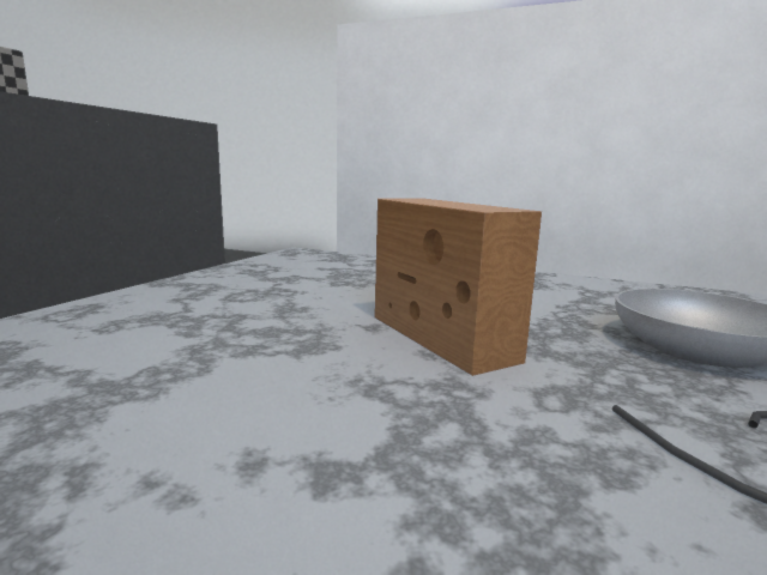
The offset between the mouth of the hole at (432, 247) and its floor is 1.0 centimeters.
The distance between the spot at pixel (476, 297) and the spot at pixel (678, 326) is 15.0 centimeters.
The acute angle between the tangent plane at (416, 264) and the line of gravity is 0°.
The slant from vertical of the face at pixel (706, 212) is 0°.
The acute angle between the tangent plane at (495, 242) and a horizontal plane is 90°.
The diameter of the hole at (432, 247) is 2.6 centimeters.
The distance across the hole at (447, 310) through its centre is 1.2 centimeters.
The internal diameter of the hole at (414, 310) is 1.5 centimeters.
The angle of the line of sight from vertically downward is 76°.
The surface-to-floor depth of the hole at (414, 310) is 0.6 centimeters.
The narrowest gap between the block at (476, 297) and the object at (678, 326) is 9.2 centimeters.
